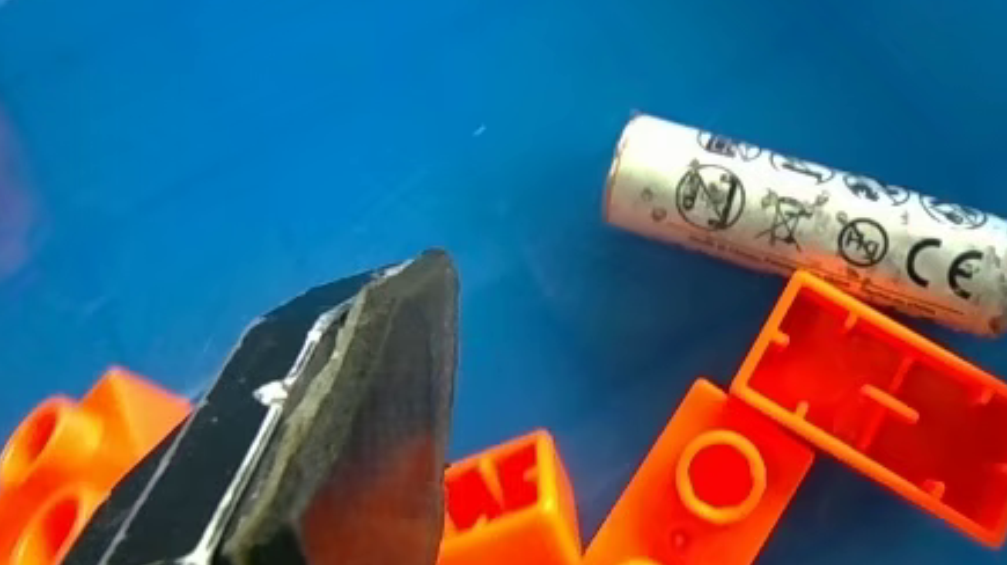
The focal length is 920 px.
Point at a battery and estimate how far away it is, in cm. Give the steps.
Location: (753, 207)
Edges: (806, 267), (835, 169)
Span in pixels = √((835 − 806)² + (267 − 169)²) = 102 px
Physical span ≈ 1.2 cm
Distance = focal length × physical span ÷ span in pixels = 920 × 1.2 ÷ 102 = 10.8 cm
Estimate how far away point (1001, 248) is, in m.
0.10
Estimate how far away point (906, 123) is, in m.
0.12
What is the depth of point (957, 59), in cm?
11.6
